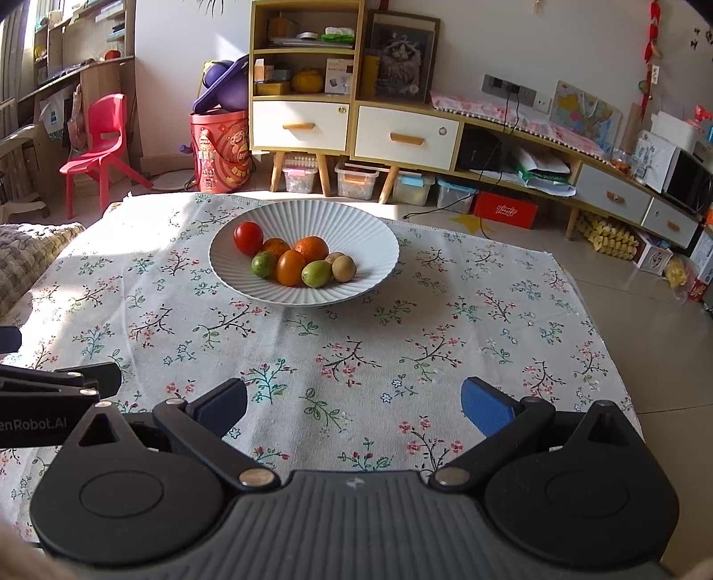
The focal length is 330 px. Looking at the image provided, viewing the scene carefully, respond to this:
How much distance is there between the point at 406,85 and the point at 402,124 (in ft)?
0.915

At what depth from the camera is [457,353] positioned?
1.025 ft

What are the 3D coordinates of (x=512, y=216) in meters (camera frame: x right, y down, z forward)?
(0.666, -0.368, 1.251)

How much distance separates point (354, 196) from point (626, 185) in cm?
122.4

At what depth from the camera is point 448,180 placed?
4.008 feet

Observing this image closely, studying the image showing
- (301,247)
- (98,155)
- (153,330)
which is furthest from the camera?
(98,155)

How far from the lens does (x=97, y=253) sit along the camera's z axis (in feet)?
1.193

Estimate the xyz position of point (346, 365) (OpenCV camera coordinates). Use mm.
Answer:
(-7, 53, 286)

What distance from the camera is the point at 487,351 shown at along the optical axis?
1.044 feet

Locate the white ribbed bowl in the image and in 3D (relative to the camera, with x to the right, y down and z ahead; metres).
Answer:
[374, 250], at (0.024, -0.060, 0.372)

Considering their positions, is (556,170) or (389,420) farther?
(556,170)

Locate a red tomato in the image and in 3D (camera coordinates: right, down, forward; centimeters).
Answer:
[248,238], at (-11.4, -7.2, 34.4)

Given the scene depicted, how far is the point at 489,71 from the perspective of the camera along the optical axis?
41.40 inches

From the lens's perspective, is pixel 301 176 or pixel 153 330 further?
pixel 301 176

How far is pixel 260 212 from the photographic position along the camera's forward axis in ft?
1.337

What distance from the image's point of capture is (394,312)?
0.347 m

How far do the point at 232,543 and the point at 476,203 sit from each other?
1.388m

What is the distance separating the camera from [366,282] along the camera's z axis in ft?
1.056

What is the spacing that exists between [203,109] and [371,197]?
79.3 centimetres
